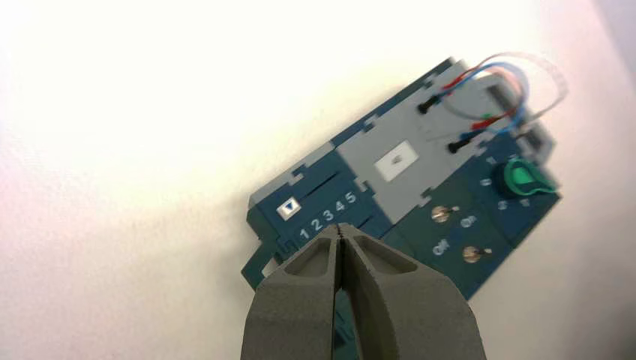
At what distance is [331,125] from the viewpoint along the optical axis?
17.29 inches

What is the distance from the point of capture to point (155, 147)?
1.249 feet

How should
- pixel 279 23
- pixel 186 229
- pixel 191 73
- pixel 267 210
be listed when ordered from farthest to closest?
pixel 279 23 → pixel 191 73 → pixel 186 229 → pixel 267 210

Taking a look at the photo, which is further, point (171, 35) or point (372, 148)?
point (171, 35)

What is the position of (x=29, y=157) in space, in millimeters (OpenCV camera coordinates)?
(-312, -25, 349)

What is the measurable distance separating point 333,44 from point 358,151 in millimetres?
209

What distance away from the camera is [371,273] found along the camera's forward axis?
8.7 centimetres

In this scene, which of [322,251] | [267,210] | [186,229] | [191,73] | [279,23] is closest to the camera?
[322,251]

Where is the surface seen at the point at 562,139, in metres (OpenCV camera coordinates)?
(0.403, -0.068, 0.530)

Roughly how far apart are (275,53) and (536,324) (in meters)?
0.517

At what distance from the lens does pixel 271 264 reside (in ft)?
0.987

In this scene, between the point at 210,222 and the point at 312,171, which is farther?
the point at 210,222

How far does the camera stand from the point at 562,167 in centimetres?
51.7

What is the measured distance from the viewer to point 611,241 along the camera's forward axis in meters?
0.505

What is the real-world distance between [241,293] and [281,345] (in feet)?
1.056

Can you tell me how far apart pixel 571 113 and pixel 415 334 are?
0.650 m

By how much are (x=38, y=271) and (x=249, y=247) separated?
212mm

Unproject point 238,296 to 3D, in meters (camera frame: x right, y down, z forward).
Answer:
(-0.089, 0.130, 0.366)

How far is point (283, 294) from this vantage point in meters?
0.077

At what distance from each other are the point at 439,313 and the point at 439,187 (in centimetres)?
30.6

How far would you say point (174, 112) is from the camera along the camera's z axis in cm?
39.5

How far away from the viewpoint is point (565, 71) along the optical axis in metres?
0.568

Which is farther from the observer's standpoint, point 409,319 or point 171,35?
point 171,35
